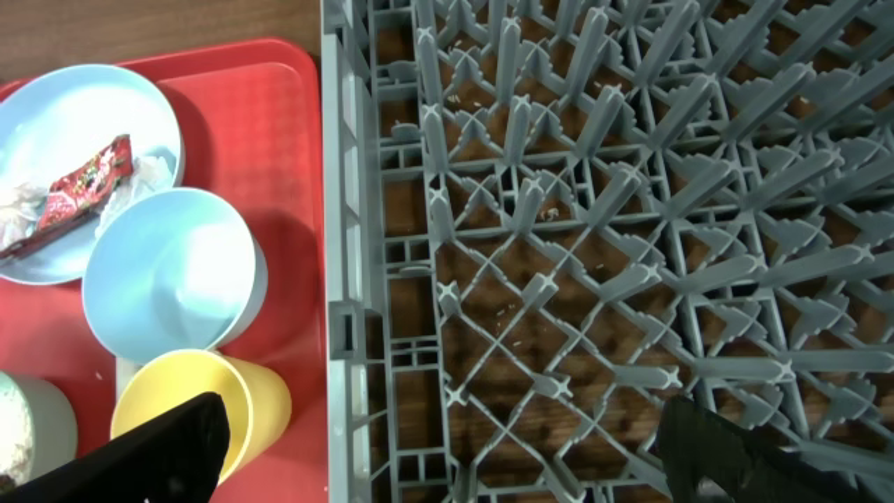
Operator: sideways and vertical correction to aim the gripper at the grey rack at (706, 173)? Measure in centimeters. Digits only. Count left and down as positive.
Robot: [-15.0, -0.4]
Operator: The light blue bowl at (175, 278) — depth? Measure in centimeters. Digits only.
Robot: 33.5
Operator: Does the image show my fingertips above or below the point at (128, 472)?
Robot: above
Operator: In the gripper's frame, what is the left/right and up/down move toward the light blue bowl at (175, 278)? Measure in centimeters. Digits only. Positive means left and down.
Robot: [20.0, 8.7]
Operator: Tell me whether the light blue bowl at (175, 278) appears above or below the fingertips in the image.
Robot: above
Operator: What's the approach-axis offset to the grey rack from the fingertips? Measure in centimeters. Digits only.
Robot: 18.2
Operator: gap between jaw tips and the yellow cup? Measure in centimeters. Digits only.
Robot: 23.3
